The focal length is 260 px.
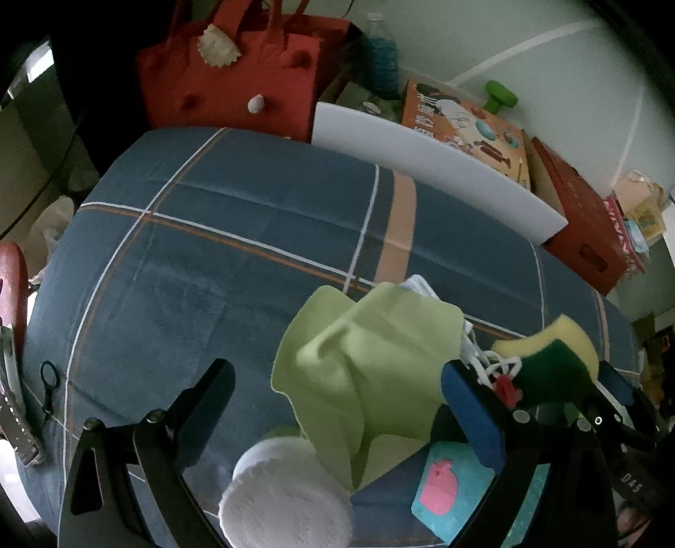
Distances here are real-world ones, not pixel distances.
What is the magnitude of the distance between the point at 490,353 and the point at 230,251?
0.742 feet

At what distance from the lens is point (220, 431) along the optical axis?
14.8 centimetres

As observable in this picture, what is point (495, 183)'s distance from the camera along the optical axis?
27.6 centimetres

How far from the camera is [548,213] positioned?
27.9cm

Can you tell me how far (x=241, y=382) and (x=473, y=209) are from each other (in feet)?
1.021

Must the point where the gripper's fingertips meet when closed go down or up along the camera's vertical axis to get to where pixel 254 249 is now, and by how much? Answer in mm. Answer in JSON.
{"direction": "up", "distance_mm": 67}

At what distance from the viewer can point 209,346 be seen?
165 mm

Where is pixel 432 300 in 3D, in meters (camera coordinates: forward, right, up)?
(0.188, 0.073, -0.008)

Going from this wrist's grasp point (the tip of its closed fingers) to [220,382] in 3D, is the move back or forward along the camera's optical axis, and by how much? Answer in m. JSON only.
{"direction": "back", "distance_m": 0.039}

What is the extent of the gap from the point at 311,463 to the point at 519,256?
0.321 meters

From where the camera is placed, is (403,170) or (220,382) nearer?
(220,382)

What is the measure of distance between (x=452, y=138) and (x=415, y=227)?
0.200 m

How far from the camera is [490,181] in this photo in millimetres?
277

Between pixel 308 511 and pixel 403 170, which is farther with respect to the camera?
pixel 403 170

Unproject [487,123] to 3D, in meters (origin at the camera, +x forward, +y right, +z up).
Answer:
(0.322, 0.260, 0.286)

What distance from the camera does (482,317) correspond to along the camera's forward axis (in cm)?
22.0

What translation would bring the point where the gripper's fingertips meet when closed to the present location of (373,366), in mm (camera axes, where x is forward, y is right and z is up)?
(41, 25, -18)

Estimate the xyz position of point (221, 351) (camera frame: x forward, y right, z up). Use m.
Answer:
(0.166, -0.081, -0.044)

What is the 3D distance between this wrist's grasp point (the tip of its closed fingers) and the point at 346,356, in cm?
4.3

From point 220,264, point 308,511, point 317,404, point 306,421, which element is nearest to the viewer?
point 308,511

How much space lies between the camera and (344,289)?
0.664ft

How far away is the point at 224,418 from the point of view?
0.497 ft

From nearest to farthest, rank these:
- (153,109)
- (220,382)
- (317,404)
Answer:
(220,382) → (317,404) → (153,109)

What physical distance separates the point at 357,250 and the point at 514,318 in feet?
0.603

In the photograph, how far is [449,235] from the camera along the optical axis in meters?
0.250

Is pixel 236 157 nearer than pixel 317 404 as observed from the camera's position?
No

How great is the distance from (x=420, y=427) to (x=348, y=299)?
114 millimetres
